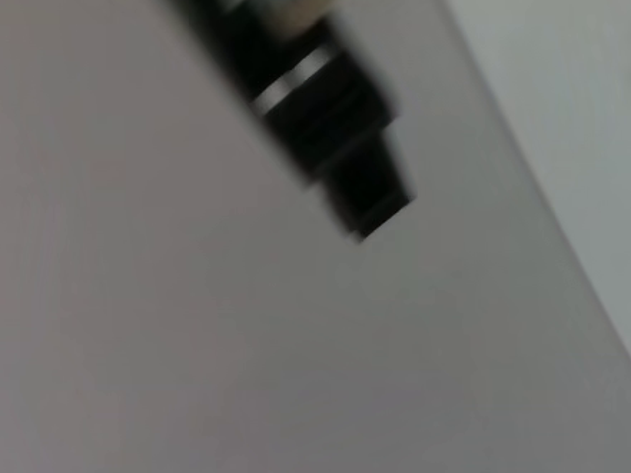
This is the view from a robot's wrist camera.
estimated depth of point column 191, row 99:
54.7 cm
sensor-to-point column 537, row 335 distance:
48.1 cm
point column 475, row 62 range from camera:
58.5 cm
